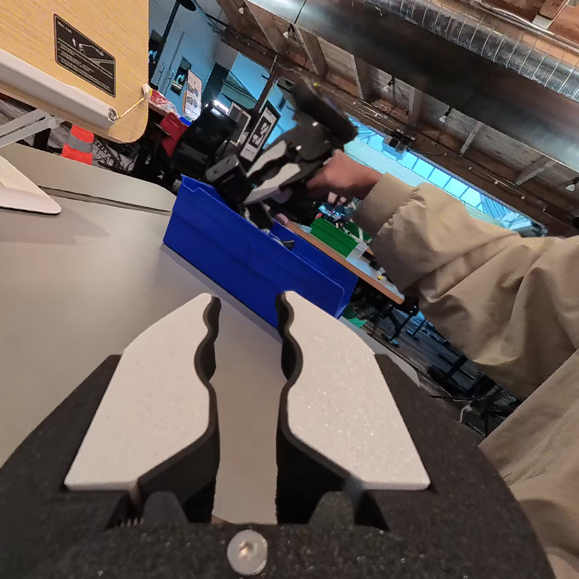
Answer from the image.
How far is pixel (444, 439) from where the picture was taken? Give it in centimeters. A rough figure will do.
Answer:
approx. 7 cm
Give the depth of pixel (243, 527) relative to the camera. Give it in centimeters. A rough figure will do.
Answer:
approx. 5 cm
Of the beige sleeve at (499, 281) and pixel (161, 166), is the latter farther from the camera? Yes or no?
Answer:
yes
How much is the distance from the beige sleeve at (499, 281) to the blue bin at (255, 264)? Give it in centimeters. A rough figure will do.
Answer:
approx. 30 cm
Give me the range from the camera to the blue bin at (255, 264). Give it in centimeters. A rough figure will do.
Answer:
approx. 46 cm
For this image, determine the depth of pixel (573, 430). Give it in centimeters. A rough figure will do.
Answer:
approx. 33 cm
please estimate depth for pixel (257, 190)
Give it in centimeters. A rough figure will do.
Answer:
approx. 54 cm
